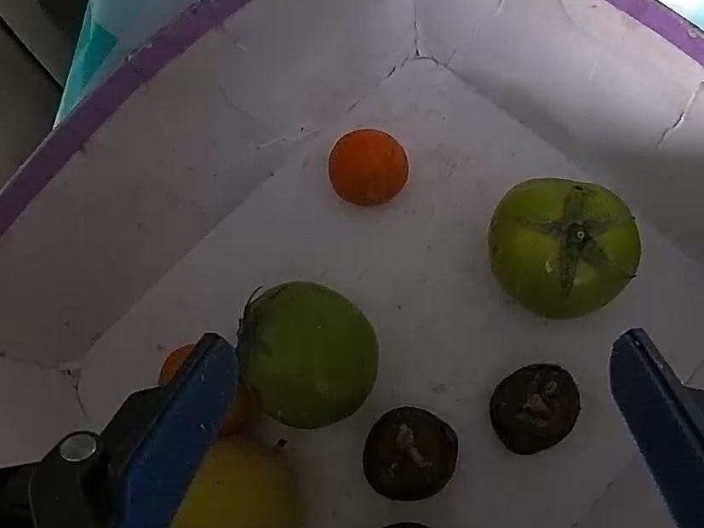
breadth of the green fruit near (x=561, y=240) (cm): 6.3
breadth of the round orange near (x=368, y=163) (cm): 3.8
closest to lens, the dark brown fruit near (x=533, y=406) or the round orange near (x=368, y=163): dark brown fruit
